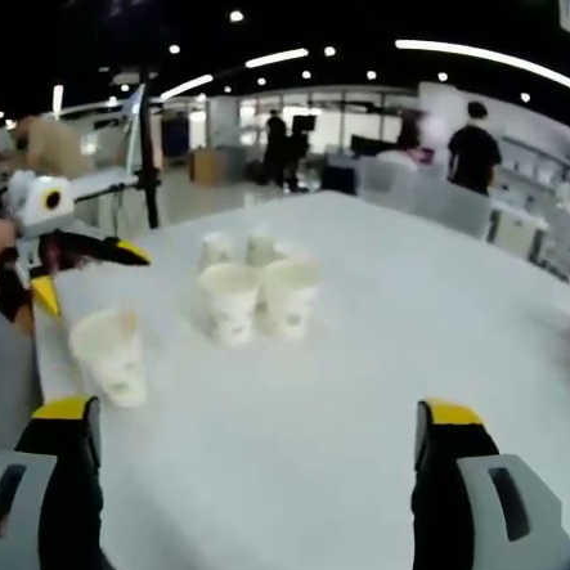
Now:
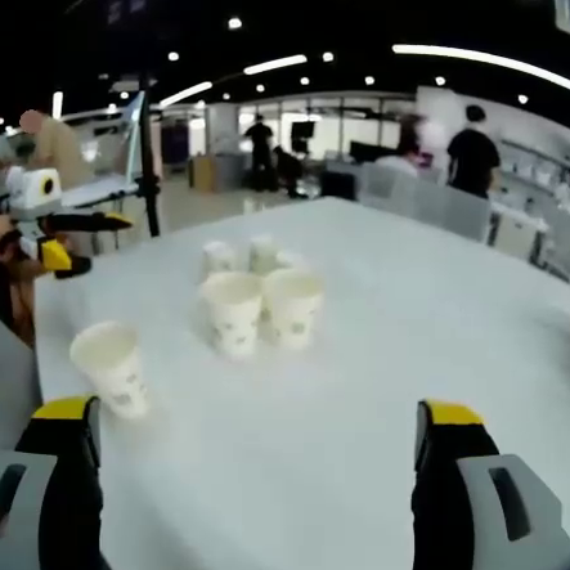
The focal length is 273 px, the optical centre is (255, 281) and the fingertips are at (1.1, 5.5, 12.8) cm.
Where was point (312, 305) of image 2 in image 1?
[308, 297]
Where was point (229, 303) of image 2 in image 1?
[226, 294]
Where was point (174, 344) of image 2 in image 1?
[172, 333]
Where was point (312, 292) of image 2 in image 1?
[308, 284]
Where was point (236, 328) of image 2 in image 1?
[232, 319]
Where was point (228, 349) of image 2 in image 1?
[225, 339]
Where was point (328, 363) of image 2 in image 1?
[324, 355]
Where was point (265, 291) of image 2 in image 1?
[262, 282]
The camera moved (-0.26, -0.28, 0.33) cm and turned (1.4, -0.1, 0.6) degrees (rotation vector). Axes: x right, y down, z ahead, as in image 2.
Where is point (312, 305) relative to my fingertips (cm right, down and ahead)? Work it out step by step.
In image 1: (308, 297)
Lens distortion: small
With the camera's turn undone = (308, 297) rotated by (-1.4, 0.1, -0.6) degrees = (309, 303)
Shift in x = 309 - 312 = -3 px, too small to triangulate
Depth by eye ≈ 31.1 cm
Right of the camera = (x - centre x) × depth / focal length = (312 - 255) × 31.1 / 273 = 6.5 cm
Down from the camera = (y - centre y) × depth / focal length = (305 - 281) × 31.1 / 273 = 2.7 cm
From the fingertips = (right, down, depth) - fingertips = (6.5, 2.7, 31.1) - (1.1, 5.5, 12.8) = (5.4, -2.8, 18.3) cm
If I closed now, would that point be between the fingertips? no
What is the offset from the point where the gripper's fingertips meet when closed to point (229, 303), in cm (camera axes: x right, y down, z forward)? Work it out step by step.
In image 1: (226, 294)
Lens distortion: small
With the camera's turn undone = (226, 294) rotated by (-1.4, 0.1, -0.6) degrees = (227, 301)
Shift in x = 227 - 229 = -2 px, too small to triangulate
Depth by eye ≈ 30.4 cm
Right of the camera = (x - centre x) × depth / focal length = (229 - 255) × 30.4 / 273 = -2.9 cm
Down from the camera = (y - centre y) × depth / focal length = (303 - 281) × 30.4 / 273 = 2.4 cm
From the fingertips = (right, down, depth) - fingertips = (-2.9, 2.4, 30.4) - (1.1, 5.5, 12.8) = (-4.0, -3.1, 17.6) cm
If I closed now, would that point be between the fingertips? no
